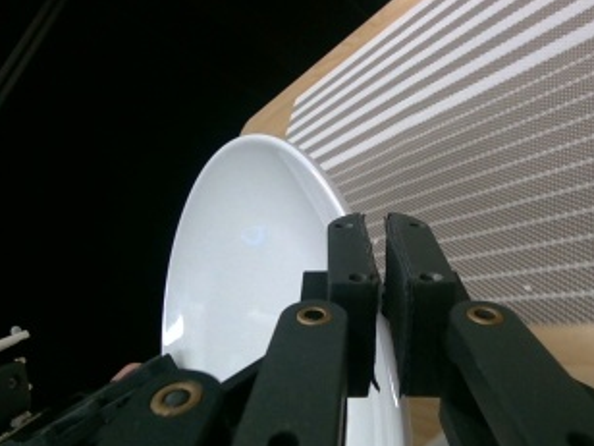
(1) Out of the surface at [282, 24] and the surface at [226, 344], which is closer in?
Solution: The surface at [226, 344].
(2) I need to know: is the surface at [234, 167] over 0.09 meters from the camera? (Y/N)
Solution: Y.
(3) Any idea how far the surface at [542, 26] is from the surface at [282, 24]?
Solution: 1.258 meters.
